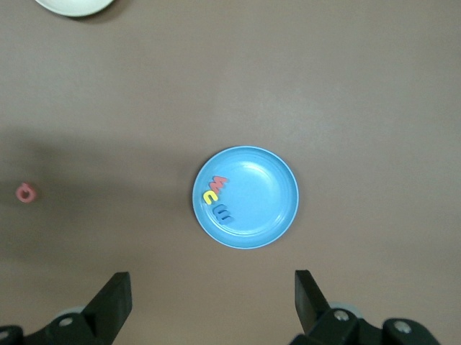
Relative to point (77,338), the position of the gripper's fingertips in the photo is higher.
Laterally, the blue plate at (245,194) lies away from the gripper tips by 41 mm right.
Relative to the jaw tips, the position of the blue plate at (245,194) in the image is higher.
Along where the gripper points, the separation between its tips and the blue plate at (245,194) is 373 mm.
